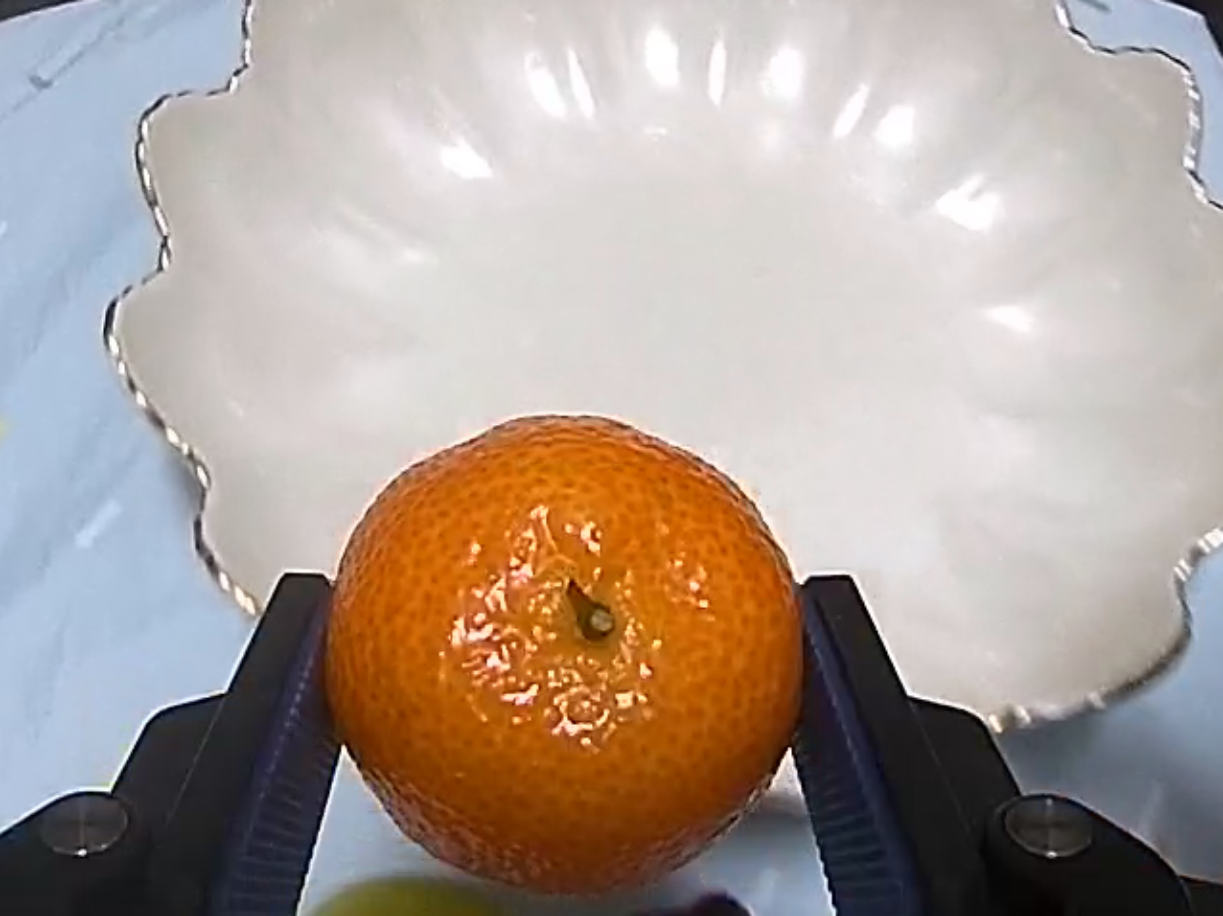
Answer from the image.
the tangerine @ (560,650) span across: 4.4 cm
